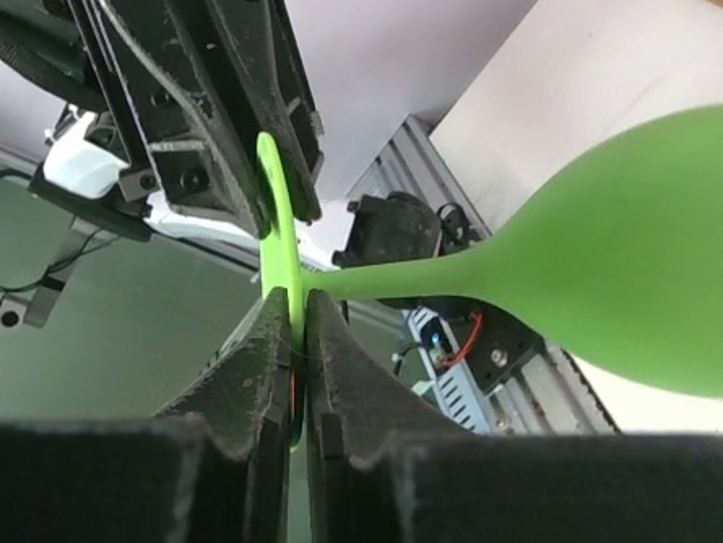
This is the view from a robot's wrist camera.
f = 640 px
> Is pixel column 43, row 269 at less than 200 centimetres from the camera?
yes
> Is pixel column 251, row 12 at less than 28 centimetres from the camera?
yes
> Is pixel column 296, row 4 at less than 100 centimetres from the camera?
yes
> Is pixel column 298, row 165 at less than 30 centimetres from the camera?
yes
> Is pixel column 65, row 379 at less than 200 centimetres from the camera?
yes
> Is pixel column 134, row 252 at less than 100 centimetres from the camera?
yes
